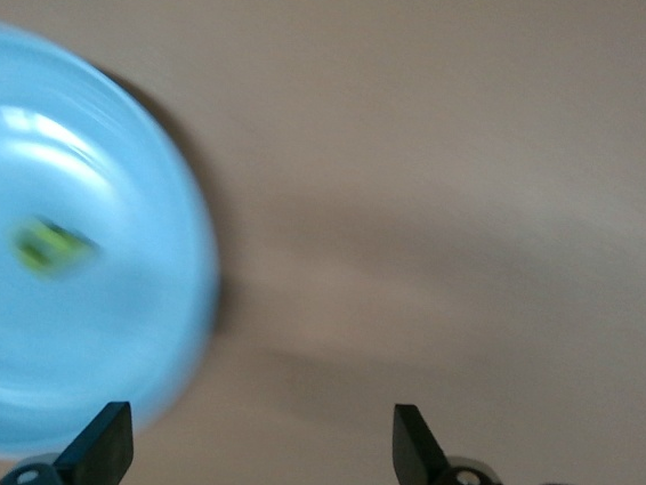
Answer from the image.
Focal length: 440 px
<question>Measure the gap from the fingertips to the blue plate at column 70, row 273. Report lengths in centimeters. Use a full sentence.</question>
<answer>The blue plate at column 70, row 273 sits 12.1 cm from the gripper's fingertips.</answer>
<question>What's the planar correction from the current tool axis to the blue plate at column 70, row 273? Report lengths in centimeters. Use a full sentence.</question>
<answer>To center the blue plate at column 70, row 273 on the tool axis, the gripper moves 9.6 cm to the left and 5.2 cm up.</answer>
